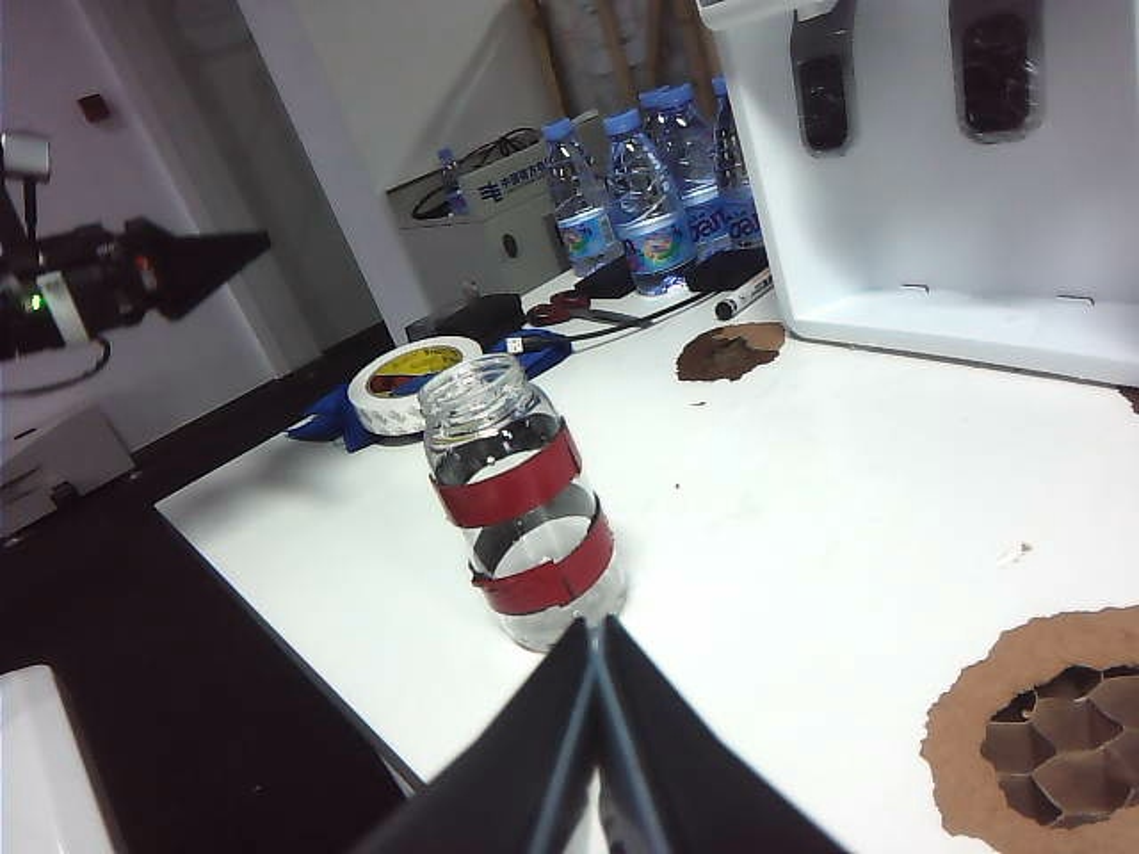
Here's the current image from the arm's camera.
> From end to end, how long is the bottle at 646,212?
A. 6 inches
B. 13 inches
A
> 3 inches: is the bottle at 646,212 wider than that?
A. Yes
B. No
B
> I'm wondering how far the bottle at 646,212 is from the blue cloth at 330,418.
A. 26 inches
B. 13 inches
B
